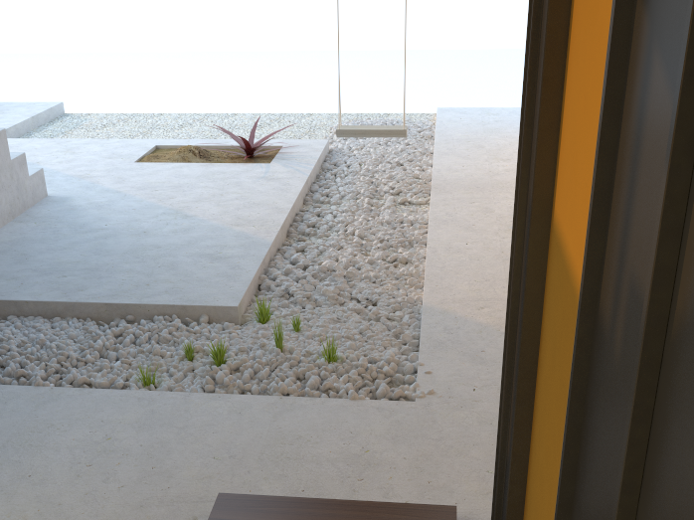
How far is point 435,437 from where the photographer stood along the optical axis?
3010mm

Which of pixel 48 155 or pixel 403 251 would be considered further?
pixel 48 155

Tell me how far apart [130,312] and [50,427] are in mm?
1005

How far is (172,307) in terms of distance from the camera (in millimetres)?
4013

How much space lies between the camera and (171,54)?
1792 centimetres

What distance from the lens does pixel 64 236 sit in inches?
195

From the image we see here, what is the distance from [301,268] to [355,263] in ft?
0.94

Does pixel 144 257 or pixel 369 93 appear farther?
pixel 369 93

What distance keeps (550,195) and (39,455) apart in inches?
84.0

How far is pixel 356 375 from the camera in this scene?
3.45 meters

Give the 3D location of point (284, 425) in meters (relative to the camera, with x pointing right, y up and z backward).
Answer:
(-0.22, -0.59, -3.10)

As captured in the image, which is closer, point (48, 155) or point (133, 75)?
point (48, 155)

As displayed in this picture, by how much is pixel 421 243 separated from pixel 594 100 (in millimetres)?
3846

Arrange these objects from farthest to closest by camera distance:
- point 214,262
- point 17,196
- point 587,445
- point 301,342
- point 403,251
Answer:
point 17,196
point 403,251
point 214,262
point 301,342
point 587,445

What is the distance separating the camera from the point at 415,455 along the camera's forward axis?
2.90 metres

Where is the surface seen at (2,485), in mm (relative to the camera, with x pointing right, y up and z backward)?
(-1120, -730, -2766)

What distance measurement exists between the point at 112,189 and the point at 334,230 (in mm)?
1592

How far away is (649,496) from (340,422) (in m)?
2.33

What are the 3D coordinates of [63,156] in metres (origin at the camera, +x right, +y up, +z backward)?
(-2.16, 0.78, -6.75)

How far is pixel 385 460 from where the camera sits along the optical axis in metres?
2.88

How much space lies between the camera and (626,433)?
0.86 m

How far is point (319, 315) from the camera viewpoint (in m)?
4.08

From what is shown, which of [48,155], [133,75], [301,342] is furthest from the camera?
[133,75]
